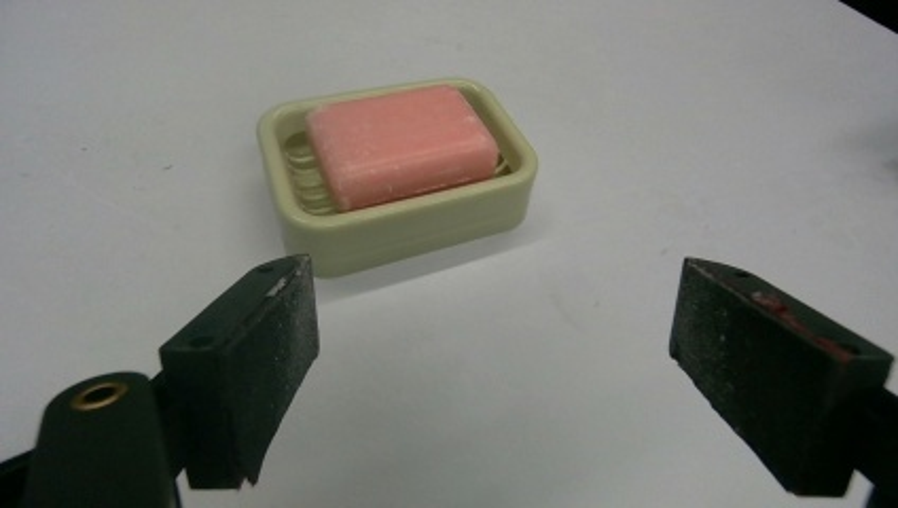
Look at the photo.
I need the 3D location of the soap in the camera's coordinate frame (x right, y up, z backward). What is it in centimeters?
(-2.0, 4.7, -19.7)
